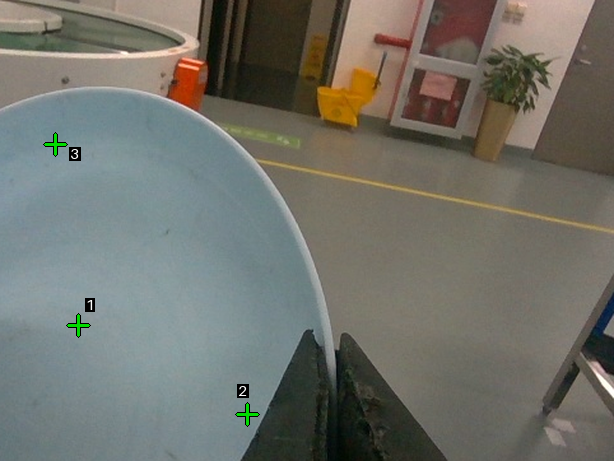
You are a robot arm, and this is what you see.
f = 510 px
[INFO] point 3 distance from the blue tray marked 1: 56 millimetres
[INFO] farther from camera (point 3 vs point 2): Point 3
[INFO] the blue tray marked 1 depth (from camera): 136 millimetres
